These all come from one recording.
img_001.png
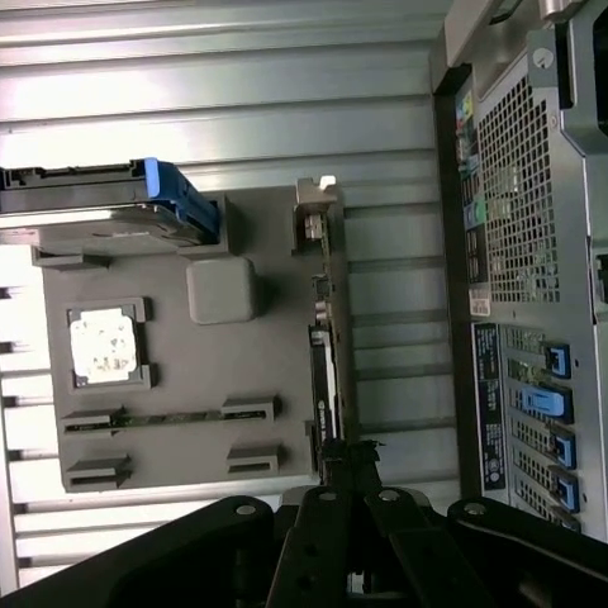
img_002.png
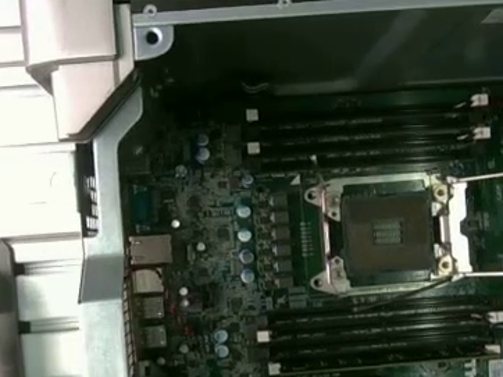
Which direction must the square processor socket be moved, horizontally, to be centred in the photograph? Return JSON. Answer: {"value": "left"}
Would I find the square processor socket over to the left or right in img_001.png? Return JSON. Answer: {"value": "left"}
